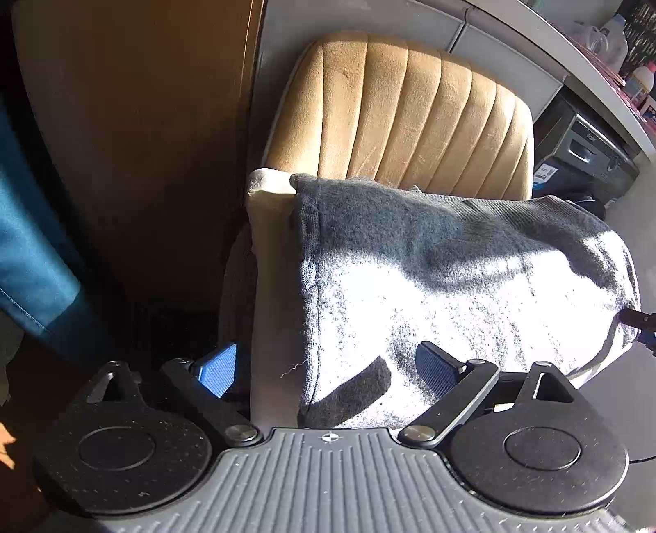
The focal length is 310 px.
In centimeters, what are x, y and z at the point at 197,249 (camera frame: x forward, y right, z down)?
(57.6, -26.4, -4.8)

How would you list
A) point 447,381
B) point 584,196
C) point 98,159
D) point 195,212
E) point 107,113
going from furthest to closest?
point 584,196
point 195,212
point 98,159
point 107,113
point 447,381

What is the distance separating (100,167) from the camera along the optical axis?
33.3 cm

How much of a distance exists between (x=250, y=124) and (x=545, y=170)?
24.04 inches

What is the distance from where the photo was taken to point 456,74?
1.042 ft

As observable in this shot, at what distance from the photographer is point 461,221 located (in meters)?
0.25

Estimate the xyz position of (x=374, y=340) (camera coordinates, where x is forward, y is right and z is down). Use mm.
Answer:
(167, 25, 38)

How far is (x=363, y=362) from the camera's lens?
16.1 centimetres

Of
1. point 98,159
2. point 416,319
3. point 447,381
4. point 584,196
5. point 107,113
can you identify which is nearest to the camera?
point 447,381

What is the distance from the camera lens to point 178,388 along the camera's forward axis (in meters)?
0.07

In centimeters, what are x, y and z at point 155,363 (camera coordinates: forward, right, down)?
(81.3, -54.0, 27.8)

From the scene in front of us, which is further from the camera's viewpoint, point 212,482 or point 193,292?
point 193,292

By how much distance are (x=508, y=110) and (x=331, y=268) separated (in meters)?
0.42

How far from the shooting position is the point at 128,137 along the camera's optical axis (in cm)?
31.1

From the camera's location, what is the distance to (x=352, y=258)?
0.17m

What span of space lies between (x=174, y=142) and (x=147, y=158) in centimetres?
5.0

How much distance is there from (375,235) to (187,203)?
384mm

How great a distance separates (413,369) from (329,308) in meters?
0.07

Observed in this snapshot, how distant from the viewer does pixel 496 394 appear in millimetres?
82

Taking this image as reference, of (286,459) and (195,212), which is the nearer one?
(286,459)

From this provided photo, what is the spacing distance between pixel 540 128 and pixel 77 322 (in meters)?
0.93

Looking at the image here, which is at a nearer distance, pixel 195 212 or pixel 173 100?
pixel 173 100

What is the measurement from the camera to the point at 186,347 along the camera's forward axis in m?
0.85
